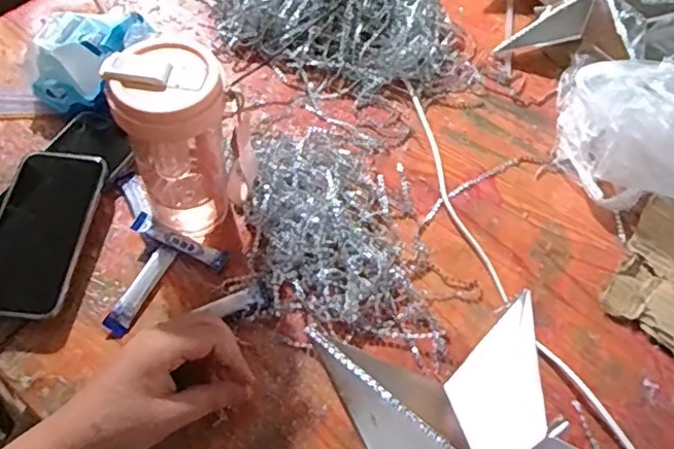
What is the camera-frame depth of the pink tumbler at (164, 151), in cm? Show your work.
Opposite edges: (131, 45), (211, 232)
Real size across the view ≈ 16.7 cm
Size in the image = √((211 − 131)² + (232 − 45)²) = 203 px
Focal length ≈ 590 px
Depth = focal length × real size / size in the image = 590 × 16.7 / 203 = 48.5 cm
